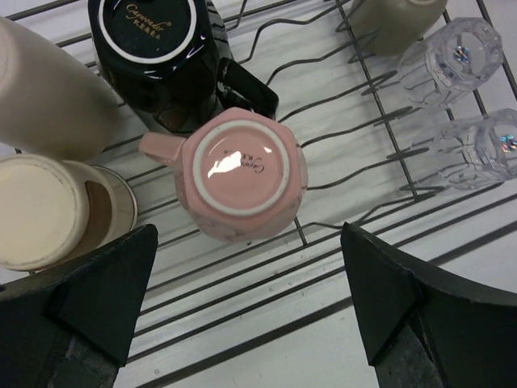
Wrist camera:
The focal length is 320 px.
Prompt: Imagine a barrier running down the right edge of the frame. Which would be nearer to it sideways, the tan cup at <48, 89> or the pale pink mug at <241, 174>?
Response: The pale pink mug

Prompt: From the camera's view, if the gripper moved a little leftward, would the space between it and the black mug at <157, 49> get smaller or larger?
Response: Smaller

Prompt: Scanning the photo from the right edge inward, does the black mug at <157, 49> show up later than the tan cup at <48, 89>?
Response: No

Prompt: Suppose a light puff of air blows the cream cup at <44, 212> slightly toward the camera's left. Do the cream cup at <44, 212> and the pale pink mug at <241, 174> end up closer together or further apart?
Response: Further apart

